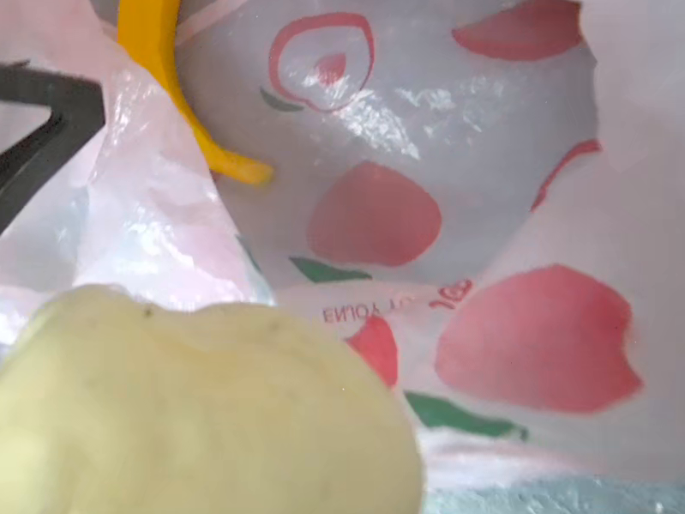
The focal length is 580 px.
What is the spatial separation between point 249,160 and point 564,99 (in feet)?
0.445

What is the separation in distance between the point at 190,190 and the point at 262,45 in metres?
0.115

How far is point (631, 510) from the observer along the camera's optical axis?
29.2 cm

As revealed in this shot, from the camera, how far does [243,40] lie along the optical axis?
296 mm

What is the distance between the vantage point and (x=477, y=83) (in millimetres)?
284

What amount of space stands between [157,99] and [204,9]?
0.106 metres

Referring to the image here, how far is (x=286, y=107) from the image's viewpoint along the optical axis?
11.63 inches

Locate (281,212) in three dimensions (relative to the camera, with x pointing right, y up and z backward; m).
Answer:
(-0.032, 0.021, -0.299)

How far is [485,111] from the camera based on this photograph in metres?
0.285

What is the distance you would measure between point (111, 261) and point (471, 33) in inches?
7.29

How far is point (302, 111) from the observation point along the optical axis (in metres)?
0.295

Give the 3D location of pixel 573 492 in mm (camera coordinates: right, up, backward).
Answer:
(90, -92, -294)

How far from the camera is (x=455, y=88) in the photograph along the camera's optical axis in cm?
28.6

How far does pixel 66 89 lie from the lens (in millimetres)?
163

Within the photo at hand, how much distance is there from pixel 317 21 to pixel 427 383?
7.00 inches

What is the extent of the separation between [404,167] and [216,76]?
0.104 m

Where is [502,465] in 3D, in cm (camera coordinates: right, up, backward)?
(3.3, -4.4, -15.3)

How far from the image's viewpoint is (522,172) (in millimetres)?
286
